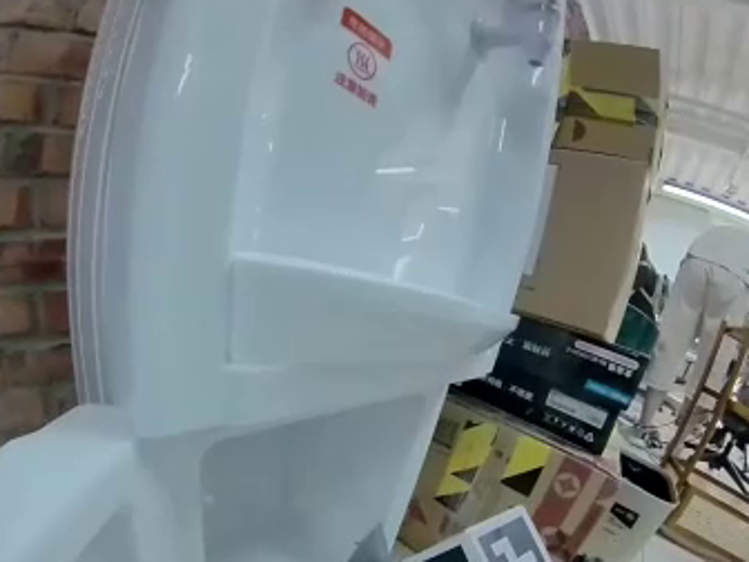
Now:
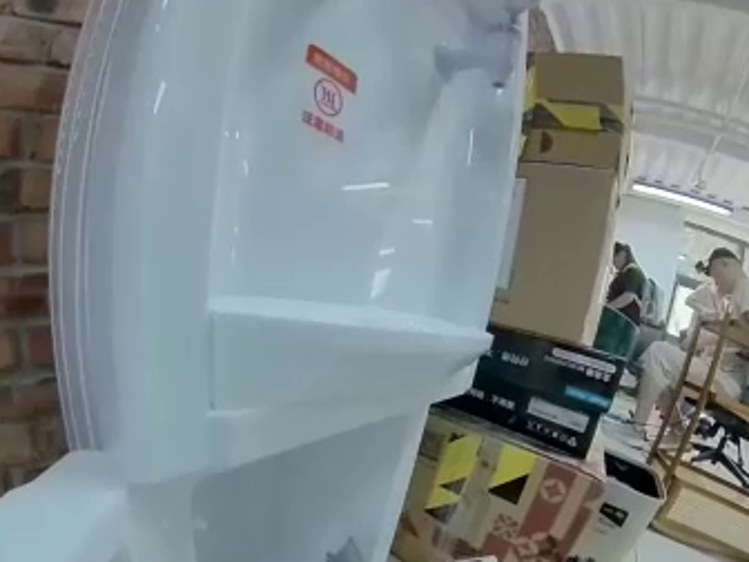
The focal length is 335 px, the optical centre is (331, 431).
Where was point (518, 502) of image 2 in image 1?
[530, 495]
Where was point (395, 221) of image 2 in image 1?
[424, 194]
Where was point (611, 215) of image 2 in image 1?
[642, 209]
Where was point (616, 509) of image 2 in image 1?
[627, 510]
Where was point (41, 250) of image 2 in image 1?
[60, 215]
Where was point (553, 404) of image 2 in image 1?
[572, 398]
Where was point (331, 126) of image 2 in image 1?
[363, 89]
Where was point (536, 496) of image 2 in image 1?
[548, 489]
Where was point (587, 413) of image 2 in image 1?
[606, 409]
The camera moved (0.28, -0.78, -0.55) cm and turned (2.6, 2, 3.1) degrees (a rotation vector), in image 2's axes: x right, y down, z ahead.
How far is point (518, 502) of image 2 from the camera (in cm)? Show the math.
Same point in image 1: (530, 495)
Lens distortion: too large to triangulate
Estimated depth ≈ 48.6 cm
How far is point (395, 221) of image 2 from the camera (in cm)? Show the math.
Same point in image 1: (424, 194)
Lens distortion: too large to triangulate
Estimated depth ≈ 19.9 cm
